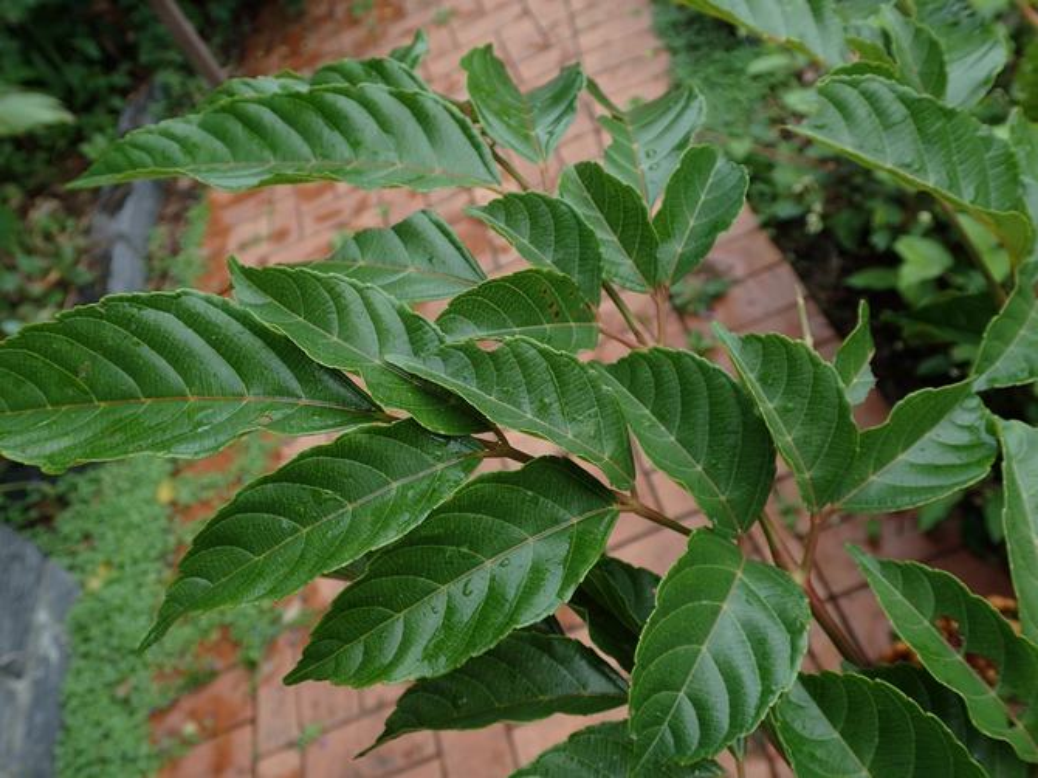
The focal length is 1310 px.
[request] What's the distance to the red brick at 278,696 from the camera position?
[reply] 1.88 metres.
